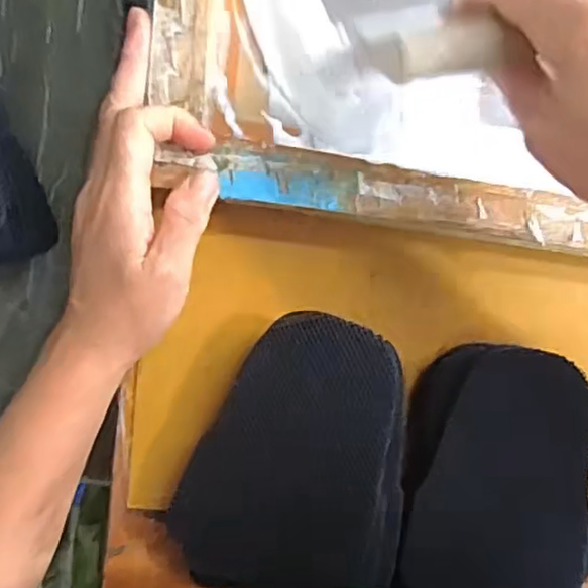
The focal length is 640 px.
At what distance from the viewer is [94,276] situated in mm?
314

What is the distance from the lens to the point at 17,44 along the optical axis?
1.316ft

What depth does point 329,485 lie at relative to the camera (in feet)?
1.111

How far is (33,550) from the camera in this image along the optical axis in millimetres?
322

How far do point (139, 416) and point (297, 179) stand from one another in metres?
0.154

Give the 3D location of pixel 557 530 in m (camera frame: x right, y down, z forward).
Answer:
(0.151, 0.136, 0.348)

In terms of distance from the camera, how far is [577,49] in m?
0.247

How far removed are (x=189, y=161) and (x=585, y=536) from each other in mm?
300

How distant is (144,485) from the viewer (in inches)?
13.94

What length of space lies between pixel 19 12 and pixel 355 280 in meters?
0.249

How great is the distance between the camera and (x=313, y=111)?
0.364 metres

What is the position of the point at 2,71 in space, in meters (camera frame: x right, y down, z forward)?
(-0.167, -0.125, 0.398)

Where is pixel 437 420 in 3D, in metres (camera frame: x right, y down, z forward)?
(0.079, 0.071, 0.344)

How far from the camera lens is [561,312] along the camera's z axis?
1.231 ft

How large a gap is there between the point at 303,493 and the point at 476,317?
142mm

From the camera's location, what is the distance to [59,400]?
31.9 cm

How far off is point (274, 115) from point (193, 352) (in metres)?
0.138

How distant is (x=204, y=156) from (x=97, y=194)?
0.057 meters
